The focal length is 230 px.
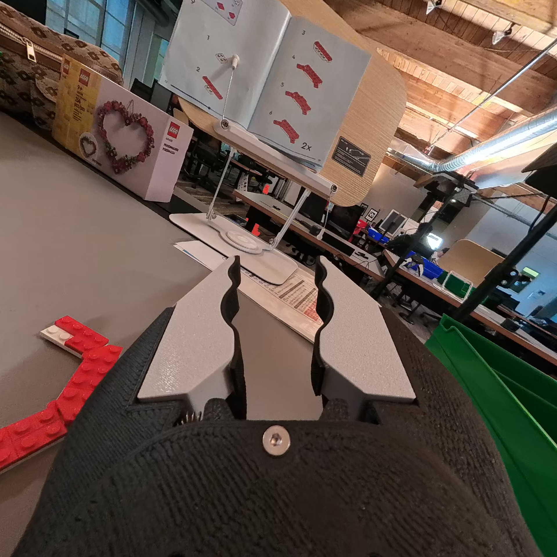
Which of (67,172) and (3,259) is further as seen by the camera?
(67,172)

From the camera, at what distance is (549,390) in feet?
0.852

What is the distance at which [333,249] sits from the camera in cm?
154.7

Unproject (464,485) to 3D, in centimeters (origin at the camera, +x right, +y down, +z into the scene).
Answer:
(3.7, 4.1, 4.7)

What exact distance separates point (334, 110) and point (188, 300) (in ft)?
1.210

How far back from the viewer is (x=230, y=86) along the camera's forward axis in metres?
0.327

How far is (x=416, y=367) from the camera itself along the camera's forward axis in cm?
7.0

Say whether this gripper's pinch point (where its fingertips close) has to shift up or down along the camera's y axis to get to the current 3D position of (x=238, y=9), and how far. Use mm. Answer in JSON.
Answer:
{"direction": "up", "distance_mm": 342}

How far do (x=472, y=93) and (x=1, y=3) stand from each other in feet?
18.668

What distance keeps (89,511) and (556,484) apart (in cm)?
19.3

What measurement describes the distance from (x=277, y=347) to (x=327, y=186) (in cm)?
27.5

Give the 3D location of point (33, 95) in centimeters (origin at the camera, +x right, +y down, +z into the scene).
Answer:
(-45.1, -33.8, 43.0)

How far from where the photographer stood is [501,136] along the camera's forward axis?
3.304m

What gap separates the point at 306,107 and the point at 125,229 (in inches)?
11.91

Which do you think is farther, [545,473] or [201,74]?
[201,74]

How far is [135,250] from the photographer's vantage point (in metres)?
0.270

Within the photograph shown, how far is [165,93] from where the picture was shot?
3.081m

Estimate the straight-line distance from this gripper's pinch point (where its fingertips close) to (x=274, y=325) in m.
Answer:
0.142

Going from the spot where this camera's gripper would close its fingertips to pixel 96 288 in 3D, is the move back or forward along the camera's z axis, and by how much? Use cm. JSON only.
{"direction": "forward", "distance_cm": 4.6}

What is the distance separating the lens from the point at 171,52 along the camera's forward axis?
0.983 feet

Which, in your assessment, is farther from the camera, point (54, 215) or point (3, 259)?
point (54, 215)

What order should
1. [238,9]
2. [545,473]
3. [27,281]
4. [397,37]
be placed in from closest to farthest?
[545,473]
[27,281]
[238,9]
[397,37]

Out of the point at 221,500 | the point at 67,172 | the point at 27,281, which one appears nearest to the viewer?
the point at 221,500

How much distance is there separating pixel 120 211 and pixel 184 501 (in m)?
0.383

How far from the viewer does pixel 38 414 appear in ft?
0.364

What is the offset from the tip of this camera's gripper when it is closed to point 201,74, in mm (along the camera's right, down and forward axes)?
(-104, -262, 162)

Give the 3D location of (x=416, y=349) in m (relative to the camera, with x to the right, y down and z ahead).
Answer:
(0.045, 0.023, 0.075)
